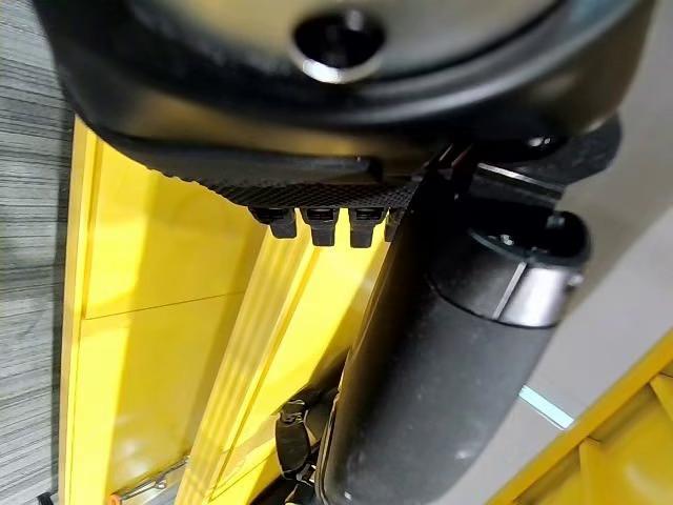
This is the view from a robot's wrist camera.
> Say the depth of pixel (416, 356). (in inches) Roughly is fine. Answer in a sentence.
It's roughly 3in from the lens.
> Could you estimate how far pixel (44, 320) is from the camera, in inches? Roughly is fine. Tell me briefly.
Roughly 28in.
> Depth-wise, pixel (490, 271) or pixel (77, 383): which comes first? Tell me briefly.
Pixel (490, 271), it seems.
